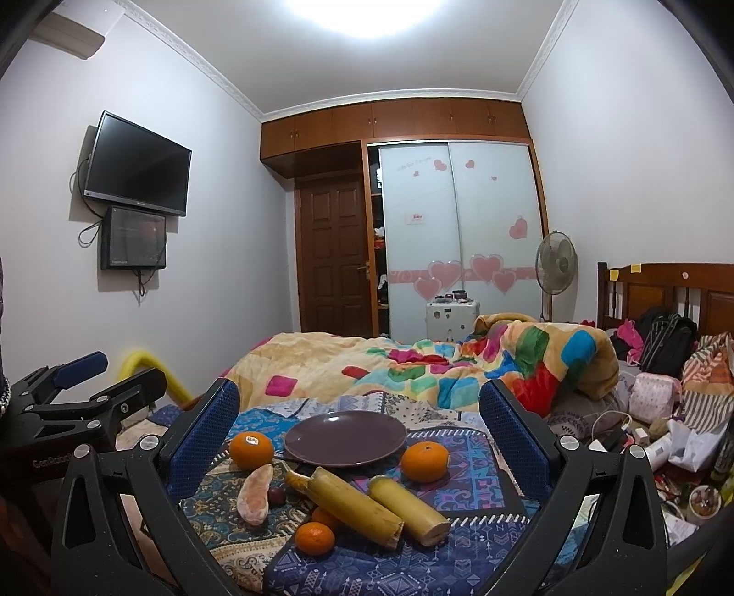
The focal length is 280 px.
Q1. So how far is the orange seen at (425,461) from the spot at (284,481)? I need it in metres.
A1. It comes to 0.187 m.

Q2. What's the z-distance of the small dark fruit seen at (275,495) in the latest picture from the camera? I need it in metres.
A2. Roughly 0.270 m.

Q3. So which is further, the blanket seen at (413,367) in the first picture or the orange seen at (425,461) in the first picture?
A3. The blanket is the more distant one.

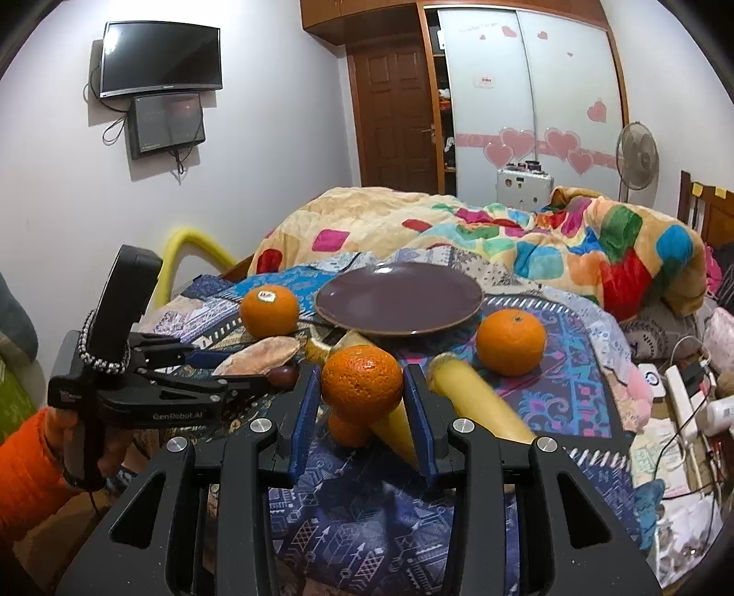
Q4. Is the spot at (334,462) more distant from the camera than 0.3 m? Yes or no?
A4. no

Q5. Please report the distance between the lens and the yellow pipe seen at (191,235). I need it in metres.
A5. Estimated at 1.173 m.

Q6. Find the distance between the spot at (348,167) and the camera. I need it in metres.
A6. Roughly 2.649 m from the viewpoint.

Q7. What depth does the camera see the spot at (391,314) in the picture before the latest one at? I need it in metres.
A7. The camera is 2.289 m from the spot at (391,314) in the picture before the latest one.

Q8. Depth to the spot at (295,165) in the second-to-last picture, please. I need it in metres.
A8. Roughly 2.604 m.

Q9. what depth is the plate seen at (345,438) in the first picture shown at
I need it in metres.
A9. Roughly 0.430 m.

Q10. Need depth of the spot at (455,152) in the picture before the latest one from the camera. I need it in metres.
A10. Its depth is about 2.052 m.

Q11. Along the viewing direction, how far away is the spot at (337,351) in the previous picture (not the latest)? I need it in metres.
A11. The camera is 1.116 m from the spot at (337,351) in the previous picture (not the latest).

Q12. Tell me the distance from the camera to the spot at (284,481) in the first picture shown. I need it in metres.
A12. Somewhere near 0.316 m.

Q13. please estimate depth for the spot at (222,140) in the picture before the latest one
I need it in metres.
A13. Around 1.751 m.

